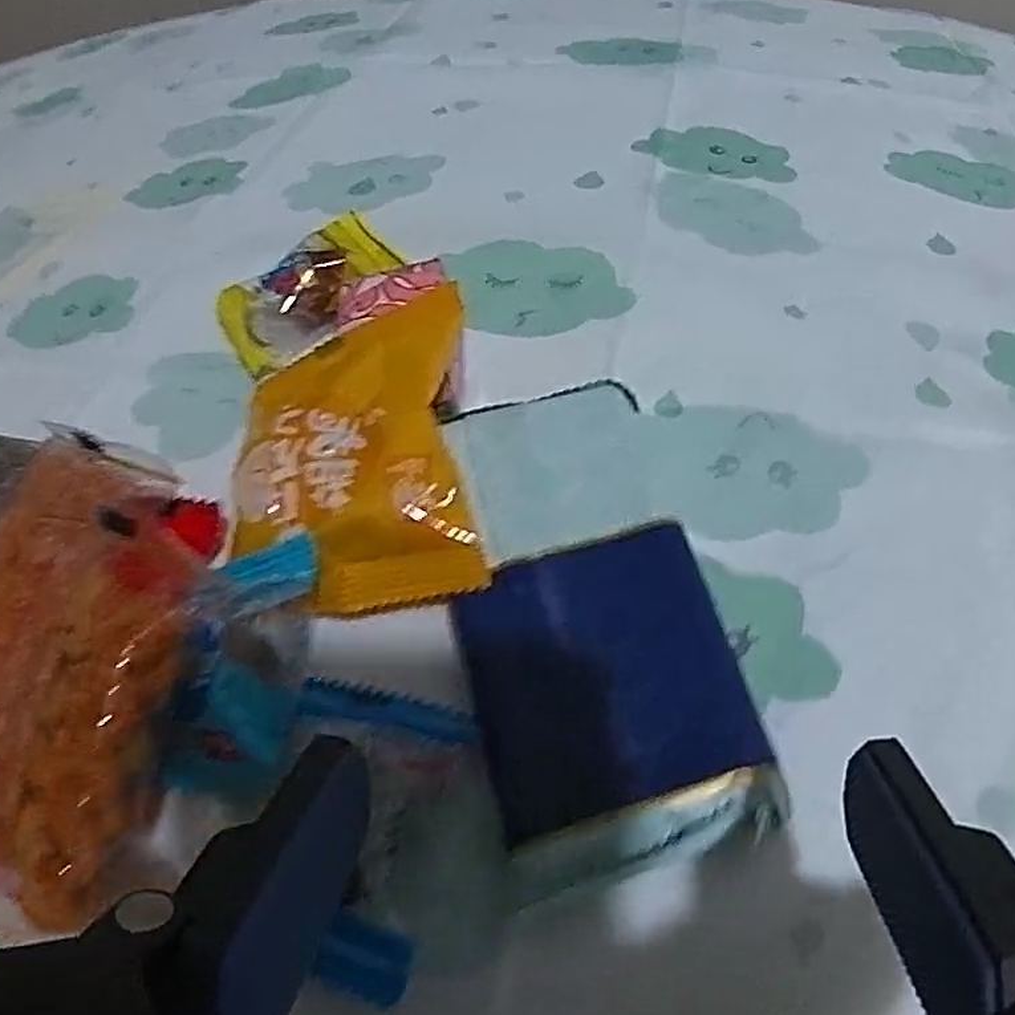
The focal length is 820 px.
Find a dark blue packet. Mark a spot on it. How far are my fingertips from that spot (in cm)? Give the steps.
Where the fingertips would meet: at (608, 752), depth ≈ 12.9 cm
Dark blue packet: at (607, 672), depth ≈ 16.1 cm
Forward = object depth − fingertip depth = 16.1 − 12.9 = 3.2 cm
Right of the fingertips ≈ 0.0 cm
Down from the fingertips ≈ -0.8 cm
Total distance = √(forward² + right² + down²) = √(3.2² + 0.0² + (-0.8)²) = 3.3 cm
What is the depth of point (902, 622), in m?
0.18
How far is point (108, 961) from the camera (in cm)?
6.1
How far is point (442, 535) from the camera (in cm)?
17.0
